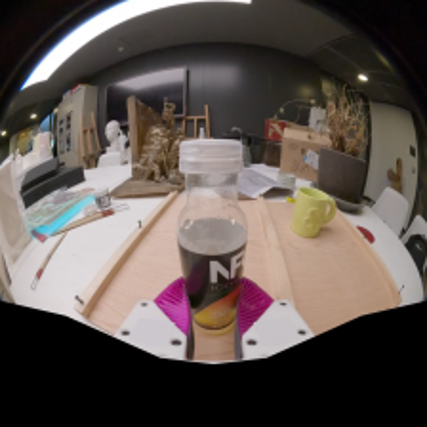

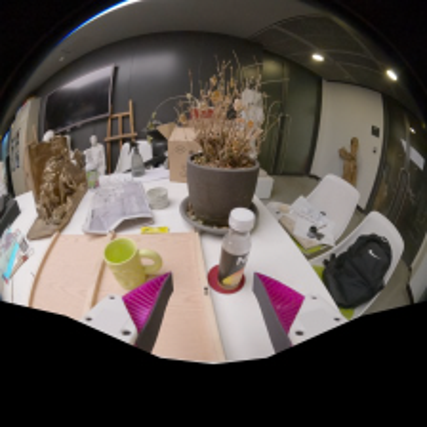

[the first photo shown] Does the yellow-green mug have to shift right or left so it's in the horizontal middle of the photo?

Left

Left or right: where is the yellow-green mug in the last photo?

Left

